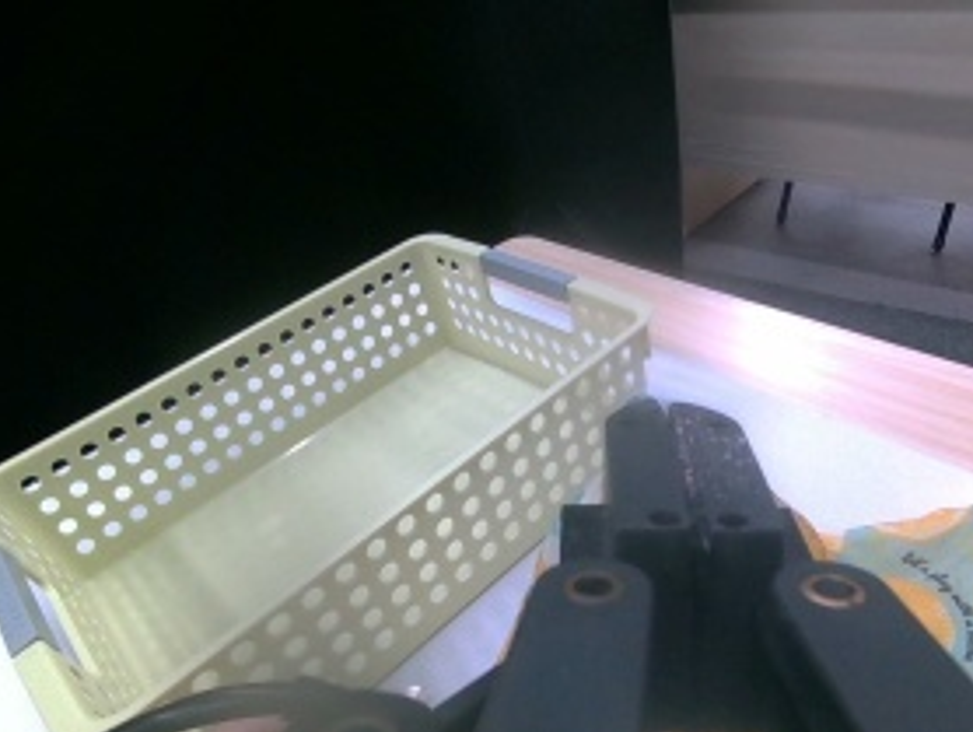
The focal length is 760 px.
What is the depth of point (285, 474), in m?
0.465
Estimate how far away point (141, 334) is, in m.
0.991
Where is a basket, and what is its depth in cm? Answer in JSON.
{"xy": [292, 488], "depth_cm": 45.2}
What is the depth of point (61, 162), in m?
0.863
